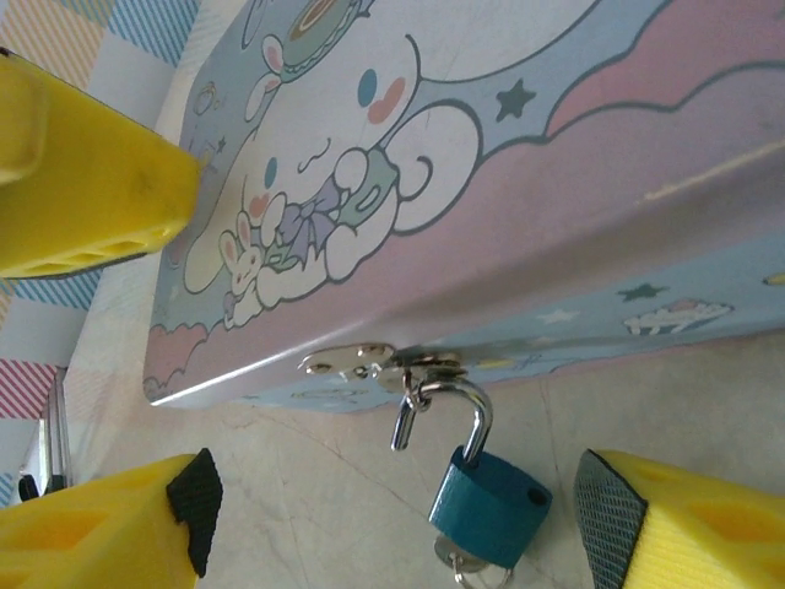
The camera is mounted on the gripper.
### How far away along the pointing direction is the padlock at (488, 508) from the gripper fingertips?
0.4 in

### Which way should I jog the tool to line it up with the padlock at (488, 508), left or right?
right

